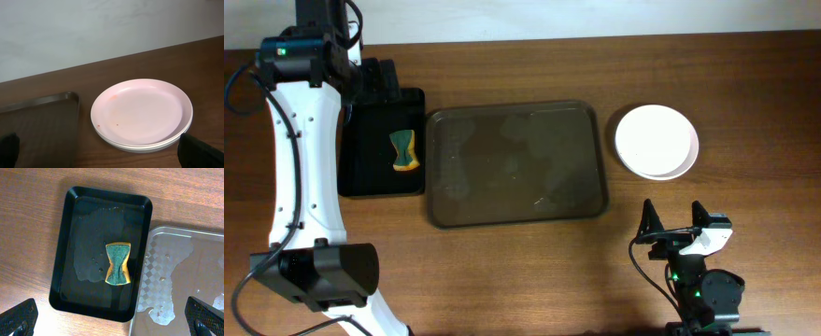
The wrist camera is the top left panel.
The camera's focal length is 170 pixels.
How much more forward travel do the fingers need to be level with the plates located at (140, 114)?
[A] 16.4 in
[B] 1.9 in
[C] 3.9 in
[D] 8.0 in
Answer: D
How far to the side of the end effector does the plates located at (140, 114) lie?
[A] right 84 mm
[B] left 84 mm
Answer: A
